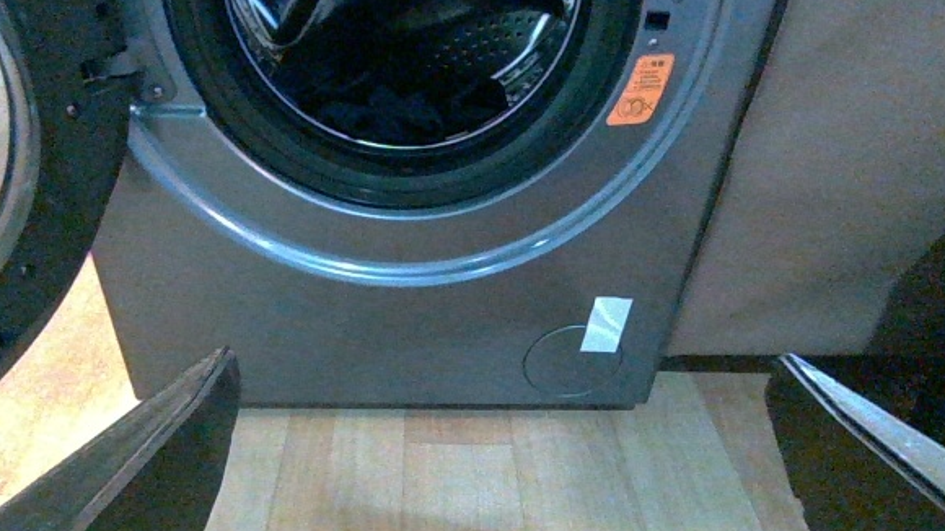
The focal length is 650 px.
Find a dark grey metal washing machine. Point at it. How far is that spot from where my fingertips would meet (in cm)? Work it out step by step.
Where the fingertips would meet: pixel (503, 368), depth ~ 10.2 cm
Dark grey metal washing machine: pixel (320, 212), depth ~ 61.8 cm
Ahead = object depth - fingertip depth = 61.8 - 10.2 = 51.6 cm
Right of the fingertips ~ -12.2 cm
Down from the fingertips ~ -5.4 cm
Total distance = sqrt(ahead**2 + right**2 + down**2) = sqrt(51.6**2 + (-12.2)**2 + (-5.4)**2) = 53.3 cm
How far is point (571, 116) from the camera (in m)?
0.600
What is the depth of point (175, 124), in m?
0.548
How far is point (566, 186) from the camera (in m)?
0.614
